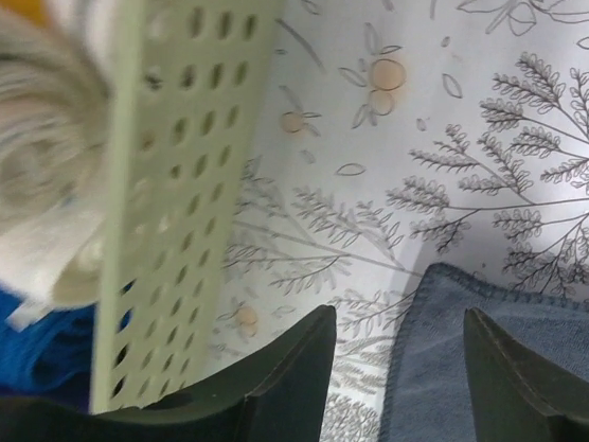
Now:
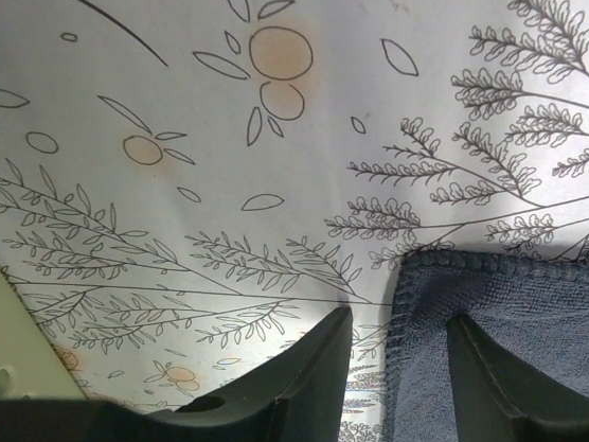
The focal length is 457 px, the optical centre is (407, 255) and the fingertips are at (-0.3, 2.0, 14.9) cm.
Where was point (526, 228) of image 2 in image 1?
[522, 221]
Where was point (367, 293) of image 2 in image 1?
[402, 259]
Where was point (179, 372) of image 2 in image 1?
[246, 314]
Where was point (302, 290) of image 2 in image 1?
[357, 248]
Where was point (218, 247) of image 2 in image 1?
[312, 200]
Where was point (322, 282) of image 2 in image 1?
[372, 243]
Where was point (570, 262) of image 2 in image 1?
[553, 258]
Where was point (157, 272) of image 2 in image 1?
[266, 215]
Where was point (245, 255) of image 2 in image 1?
[327, 210]
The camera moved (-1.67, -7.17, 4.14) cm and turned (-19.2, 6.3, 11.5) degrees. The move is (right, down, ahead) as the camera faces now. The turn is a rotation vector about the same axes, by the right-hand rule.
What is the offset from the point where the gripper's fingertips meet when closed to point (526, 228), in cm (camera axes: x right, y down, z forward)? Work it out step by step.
Same point in image 1: (522, 221)
Lens distortion: small
Without the rotation = (522, 221) rotated by (19.2, -6.3, -11.5) degrees = (452, 40)
Shift in y = 40 - 228 = -188 px
Pixels from centre = 40 - 255 = -215 px
Depth = (focal length * move down - pixels from centre * move ahead) / shift = (457 * (-7.17) - (-215) * 4.14) / (-188) = (-3276.69 - (-890.1)) / (-188) = -2386.59 / (-188) = 12.7 cm
Right of the camera = (x - centre x) * depth / focal length = (526 - 407) * 12.7 / 457 = 3.3 cm
Down from the camera = (y - centre y) * depth / focal length = (228 - 255) * 12.7 / 457 = -0.8 cm
From the fingertips = (right, down, depth) - fingertips = (3.3, -0.8, 12.7) - (-0.3, 2.0, 14.9) = (3.6, -2.8, -2.2) cm
If I closed now, would that point be between the fingertips? no
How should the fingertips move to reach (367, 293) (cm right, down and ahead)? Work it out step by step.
Same point in image 1: (402, 259)
Lens distortion: small
Without the rotation = (402, 259) rotated by (19.2, -6.3, -11.5) degrees = (335, 107)
Shift in y = 107 - 293 = -186 px
Pixels from centre = 107 - 255 = -148 px
Depth = (focal length * move down - pixels from centre * move ahead) / shift = (457 * (-7.17) - (-148) * 4.14) / (-186) = (-3276.69 - (-612.72)) / (-186) = -2663.97 / (-186) = 14.3 cm
Right of the camera = (x - centre x) * depth / focal length = (367 - 407) * 14.3 / 457 = -1.3 cm
Down from the camera = (y - centre y) * depth / focal length = (293 - 255) * 14.3 / 457 = 1.2 cm
From the fingertips = (right, down, depth) - fingertips = (-1.3, 1.2, 14.3) - (-0.3, 2.0, 14.9) = (-1.0, -0.8, -0.6) cm
If I closed now, would that point be between the fingertips? yes
